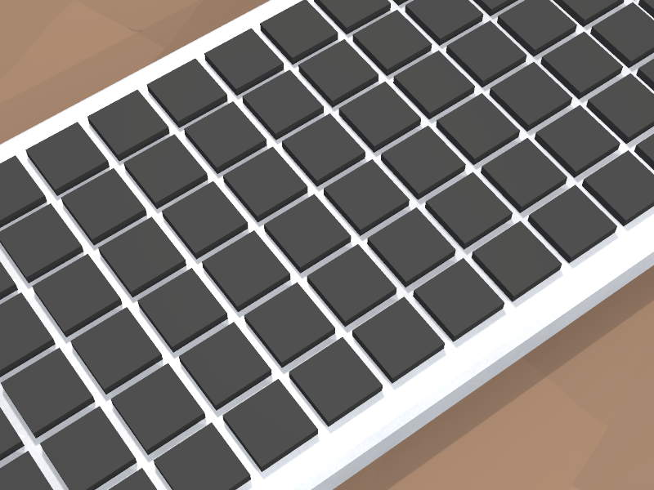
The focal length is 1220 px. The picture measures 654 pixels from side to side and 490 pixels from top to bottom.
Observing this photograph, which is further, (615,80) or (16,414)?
(615,80)

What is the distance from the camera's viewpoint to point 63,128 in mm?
333

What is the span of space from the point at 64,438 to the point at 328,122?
0.362 feet

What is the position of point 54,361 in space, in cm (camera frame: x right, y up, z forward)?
(-6.5, -2.8, 29.2)

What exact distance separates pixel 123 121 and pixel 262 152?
39 mm

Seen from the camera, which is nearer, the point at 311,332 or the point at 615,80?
the point at 311,332

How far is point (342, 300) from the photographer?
30.1cm

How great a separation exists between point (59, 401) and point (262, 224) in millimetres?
69

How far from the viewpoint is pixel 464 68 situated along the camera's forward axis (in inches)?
13.50

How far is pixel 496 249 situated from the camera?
0.309 metres

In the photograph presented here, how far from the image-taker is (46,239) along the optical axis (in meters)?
0.310

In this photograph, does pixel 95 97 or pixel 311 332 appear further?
pixel 95 97

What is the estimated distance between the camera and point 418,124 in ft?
1.091

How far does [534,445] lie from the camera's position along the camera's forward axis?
299mm

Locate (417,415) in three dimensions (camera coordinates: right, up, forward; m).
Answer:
(0.022, -0.041, 0.290)

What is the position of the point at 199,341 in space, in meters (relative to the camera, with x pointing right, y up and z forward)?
(-0.031, -0.024, 0.299)

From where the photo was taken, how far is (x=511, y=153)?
0.325m

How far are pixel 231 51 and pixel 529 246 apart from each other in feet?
0.332

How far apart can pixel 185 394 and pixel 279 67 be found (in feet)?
0.337

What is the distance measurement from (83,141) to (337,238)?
74mm

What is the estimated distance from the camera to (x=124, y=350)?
0.964 feet
